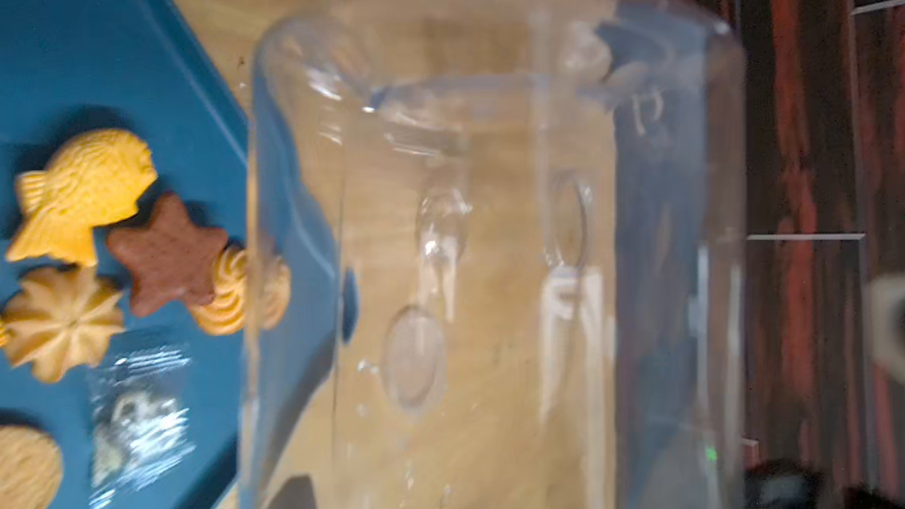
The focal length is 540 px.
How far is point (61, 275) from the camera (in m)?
0.22
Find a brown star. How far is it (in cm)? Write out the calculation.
Location: (168, 253)
Edge pixels: (155, 206), (190, 305)
Size in pixels = √((190 - 155)² + (305 - 206)²) = 105 px
True size ≈ 4.6 cm
Distance from the camera = focal length · true size / size in pixels = 540 · 4.6 / 105 = 23.7 cm
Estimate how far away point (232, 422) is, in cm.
27.9
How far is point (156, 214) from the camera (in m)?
0.24
